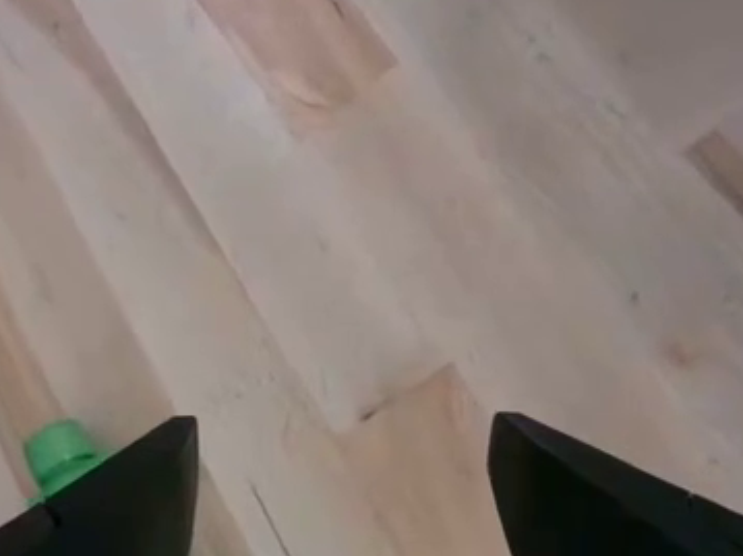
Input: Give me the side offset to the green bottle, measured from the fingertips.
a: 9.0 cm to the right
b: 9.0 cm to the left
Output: b
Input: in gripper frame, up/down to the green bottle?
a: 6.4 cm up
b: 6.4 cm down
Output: b
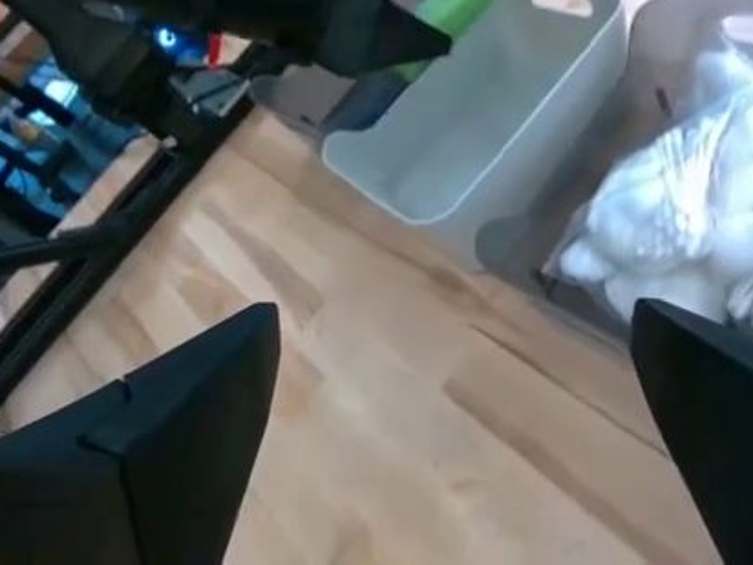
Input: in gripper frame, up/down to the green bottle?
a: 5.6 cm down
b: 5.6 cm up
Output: b
